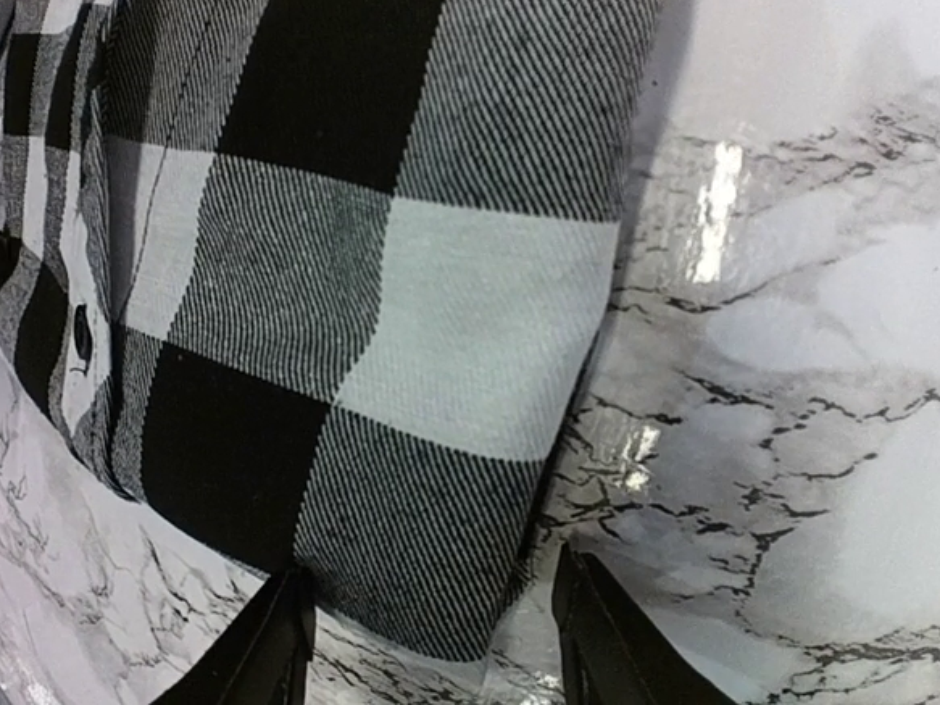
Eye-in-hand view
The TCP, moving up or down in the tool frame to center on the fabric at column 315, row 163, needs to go 6.9 centimetres up.
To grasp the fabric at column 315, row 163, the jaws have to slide left.
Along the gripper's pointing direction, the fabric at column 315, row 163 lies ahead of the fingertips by 3.9 centimetres.
